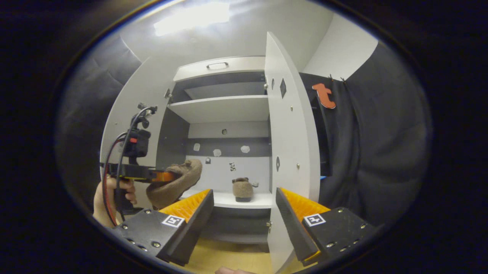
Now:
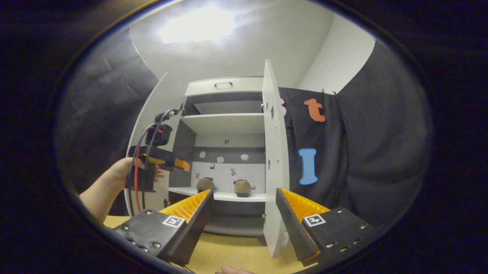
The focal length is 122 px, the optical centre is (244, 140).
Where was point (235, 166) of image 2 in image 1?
[234, 160]
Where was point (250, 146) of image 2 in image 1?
[252, 135]
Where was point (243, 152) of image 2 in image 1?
[243, 143]
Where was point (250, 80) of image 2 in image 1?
[249, 59]
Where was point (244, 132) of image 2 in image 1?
[244, 119]
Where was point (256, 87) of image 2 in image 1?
[256, 66]
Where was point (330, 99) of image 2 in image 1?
[339, 85]
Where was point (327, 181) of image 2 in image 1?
[338, 175]
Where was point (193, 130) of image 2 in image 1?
[185, 119]
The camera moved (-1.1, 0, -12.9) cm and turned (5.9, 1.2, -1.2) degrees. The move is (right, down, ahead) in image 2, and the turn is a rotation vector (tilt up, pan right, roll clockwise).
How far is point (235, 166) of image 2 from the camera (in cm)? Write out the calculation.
In image 1: (234, 160)
Lens distortion: small
Without the rotation = (234, 160) rotated by (-5.9, -1.2, 1.2) degrees = (231, 173)
Parallax in y = 173 − 166 = 7 px, too small to triangulate
Depth by eye ≈ 77.8 cm
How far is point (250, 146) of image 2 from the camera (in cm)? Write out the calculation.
In image 1: (252, 135)
Lens distortion: small
Without the rotation = (252, 135) rotated by (-5.9, -1.2, 1.2) degrees = (249, 148)
Parallax in y = 148 − 146 = 2 px, too small to triangulate
Depth by eye ≈ 82.4 cm
